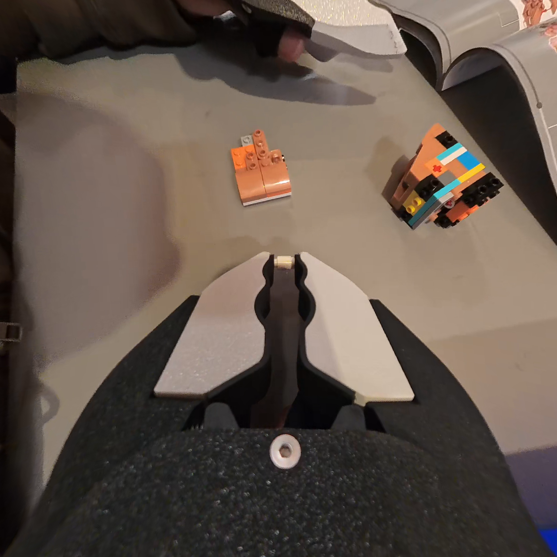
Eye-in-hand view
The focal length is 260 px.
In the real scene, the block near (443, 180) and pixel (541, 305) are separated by 9.3 centimeters, point to point.
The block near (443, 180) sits 12.9 centimeters from the camera.
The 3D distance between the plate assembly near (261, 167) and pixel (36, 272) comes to 16.0 centimeters.
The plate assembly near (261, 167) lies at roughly 16.0 centimeters from the camera.
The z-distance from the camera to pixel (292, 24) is 13.5 centimeters.
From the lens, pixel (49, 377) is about 15.4 centimeters away.
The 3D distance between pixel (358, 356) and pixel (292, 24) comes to 17.2 centimeters.
